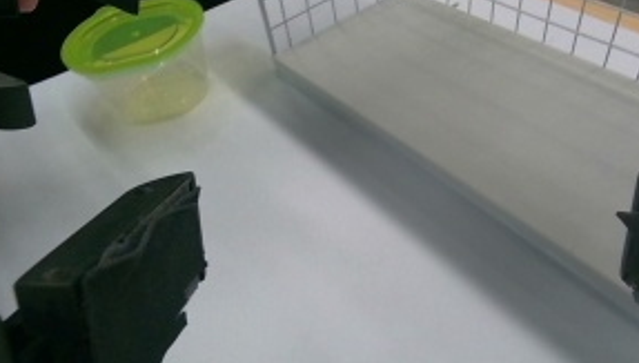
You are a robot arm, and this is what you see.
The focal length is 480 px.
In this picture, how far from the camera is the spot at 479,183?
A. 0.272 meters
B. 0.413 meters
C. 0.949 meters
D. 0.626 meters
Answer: A. 0.272 meters
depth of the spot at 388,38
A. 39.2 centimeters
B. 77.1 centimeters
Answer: A. 39.2 centimeters
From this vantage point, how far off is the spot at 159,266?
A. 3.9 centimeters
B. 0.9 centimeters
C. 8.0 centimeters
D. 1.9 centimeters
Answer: C. 8.0 centimeters
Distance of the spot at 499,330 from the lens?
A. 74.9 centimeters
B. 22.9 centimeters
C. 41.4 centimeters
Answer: B. 22.9 centimeters
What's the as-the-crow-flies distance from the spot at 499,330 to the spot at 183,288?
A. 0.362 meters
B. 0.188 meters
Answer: B. 0.188 meters
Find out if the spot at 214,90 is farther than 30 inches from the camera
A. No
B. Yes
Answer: A. No
